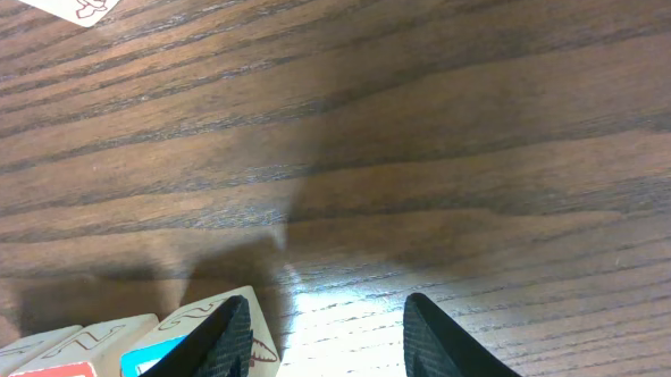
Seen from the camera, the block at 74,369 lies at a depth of 10cm.
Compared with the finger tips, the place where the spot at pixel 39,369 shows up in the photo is lower.
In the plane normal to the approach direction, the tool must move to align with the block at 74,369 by 7cm to the left and 2cm down.
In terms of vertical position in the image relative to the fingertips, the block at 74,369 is further down.
